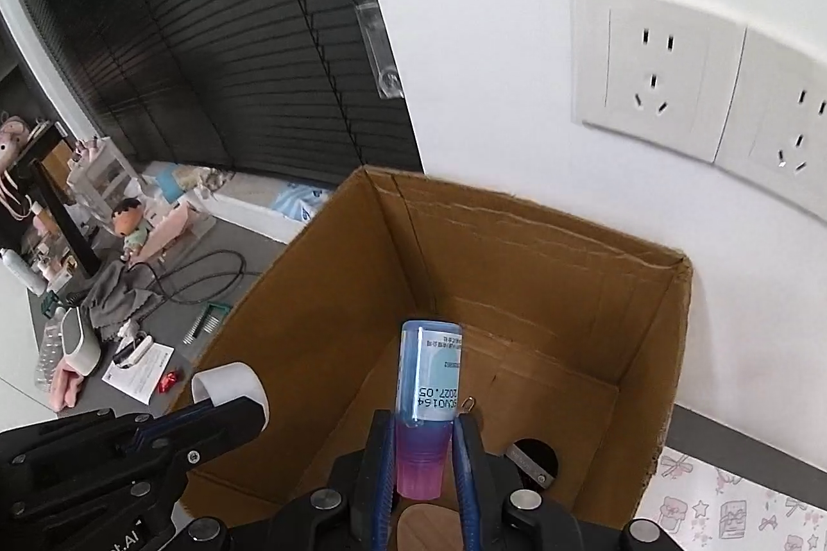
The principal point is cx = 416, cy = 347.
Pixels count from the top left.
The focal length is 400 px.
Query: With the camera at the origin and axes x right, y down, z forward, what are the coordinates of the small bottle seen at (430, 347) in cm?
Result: [0.5, 0.7, 12.0]
